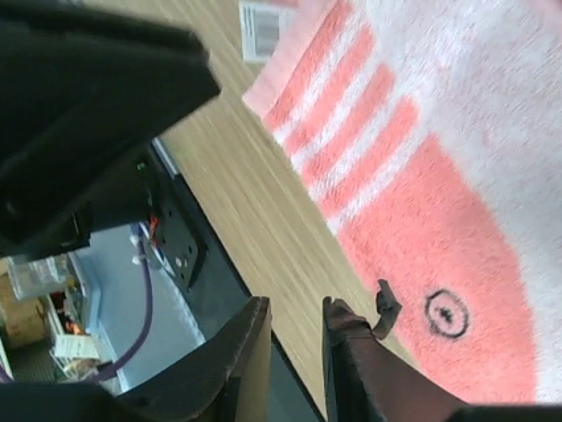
Q1. Assess if point (418, 217) is at a larger distance from the camera than point (113, 330). Answer yes or no.
A1. no

Q2. Is the distance from the camera to point (435, 353) greater than the distance to point (102, 279)? Answer yes or no.
A2. no

Q3. how far between point (315, 3) and point (359, 189)
Answer in centimetres.
A3. 8.0 cm

